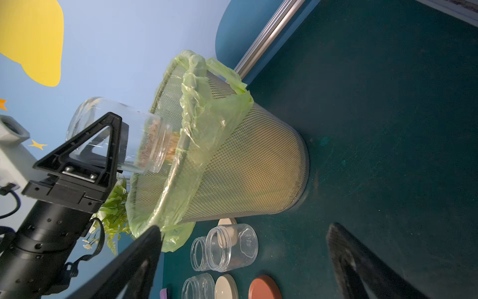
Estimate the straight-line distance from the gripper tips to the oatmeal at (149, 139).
18.5 cm.
